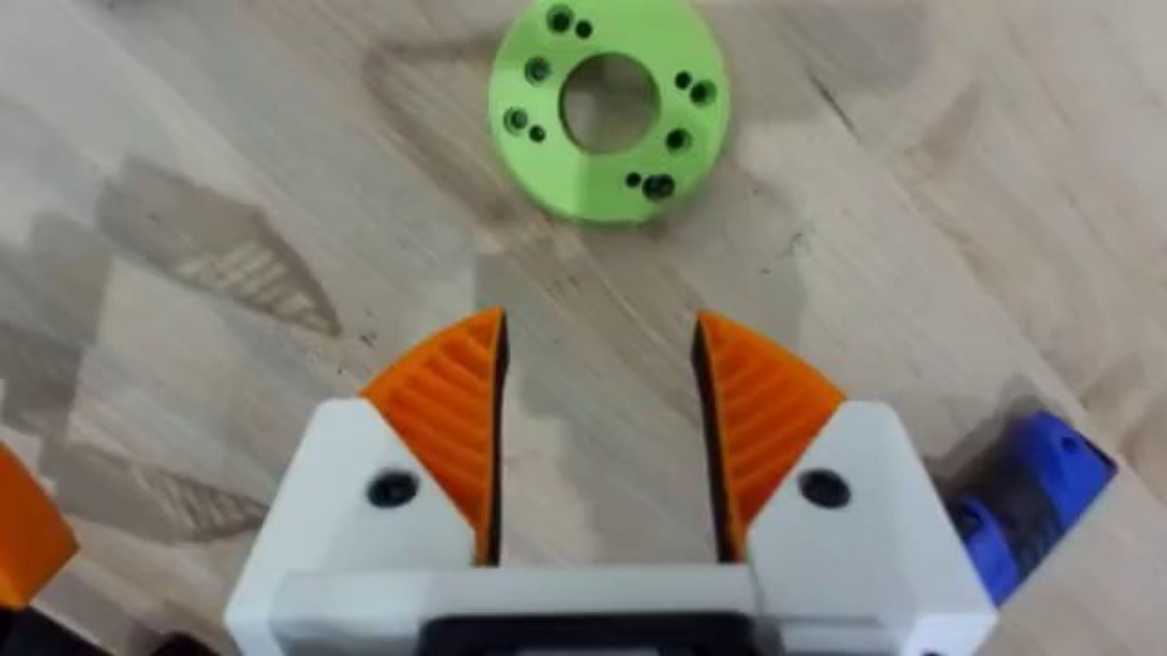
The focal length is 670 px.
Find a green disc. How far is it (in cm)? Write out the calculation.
Position in the image: (602, 188)
Endpoints: (489, 112), (728, 112)
Apparent size = 728 - 489 = 239 px
Actual size ≈ 8.8 cm
Distance from the camera = focal length · actual size / apparent size = 670 · 8.8 / 239 = 24.7 cm
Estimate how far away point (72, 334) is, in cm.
29.3
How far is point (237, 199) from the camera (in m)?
0.273
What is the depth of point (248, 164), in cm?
26.8
